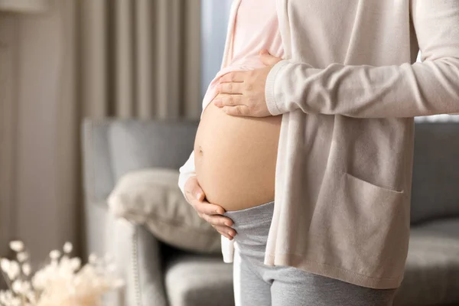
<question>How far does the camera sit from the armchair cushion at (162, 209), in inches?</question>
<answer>123.3</answer>
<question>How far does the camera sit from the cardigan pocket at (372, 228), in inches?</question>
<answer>72.0</answer>
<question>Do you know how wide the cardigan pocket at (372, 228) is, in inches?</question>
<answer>5.4</answer>
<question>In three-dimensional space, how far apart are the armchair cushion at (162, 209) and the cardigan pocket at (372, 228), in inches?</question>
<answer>55.0</answer>
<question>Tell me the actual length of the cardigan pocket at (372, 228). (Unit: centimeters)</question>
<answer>20.2</answer>
